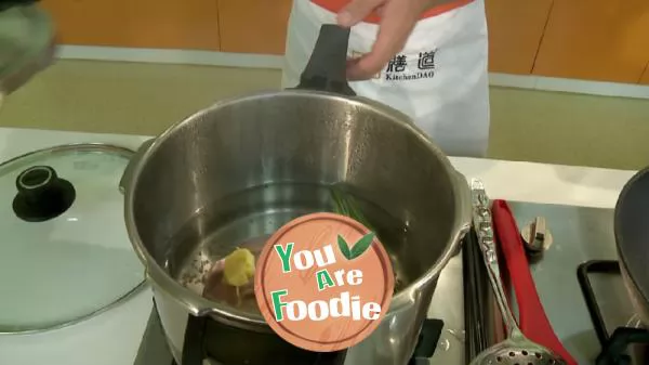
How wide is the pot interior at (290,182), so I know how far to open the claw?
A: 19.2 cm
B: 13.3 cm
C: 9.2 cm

A: 19.2 cm

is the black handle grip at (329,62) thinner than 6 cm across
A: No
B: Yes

B: Yes

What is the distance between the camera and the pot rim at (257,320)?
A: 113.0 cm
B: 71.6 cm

B: 71.6 cm

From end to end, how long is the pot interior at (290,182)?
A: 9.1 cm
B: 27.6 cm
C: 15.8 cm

B: 27.6 cm

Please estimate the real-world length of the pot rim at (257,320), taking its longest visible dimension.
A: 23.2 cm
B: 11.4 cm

A: 23.2 cm

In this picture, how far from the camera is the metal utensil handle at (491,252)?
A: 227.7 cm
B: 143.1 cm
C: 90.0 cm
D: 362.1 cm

C: 90.0 cm

